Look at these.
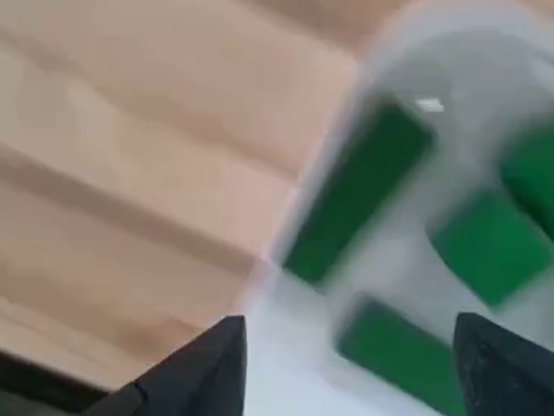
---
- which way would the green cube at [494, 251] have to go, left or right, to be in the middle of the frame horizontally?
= left
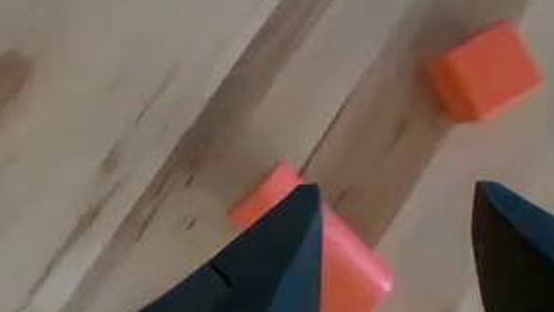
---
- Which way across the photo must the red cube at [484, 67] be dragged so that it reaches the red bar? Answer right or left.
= left
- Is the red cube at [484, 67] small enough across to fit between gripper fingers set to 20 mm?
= No
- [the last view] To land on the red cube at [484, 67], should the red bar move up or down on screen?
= up
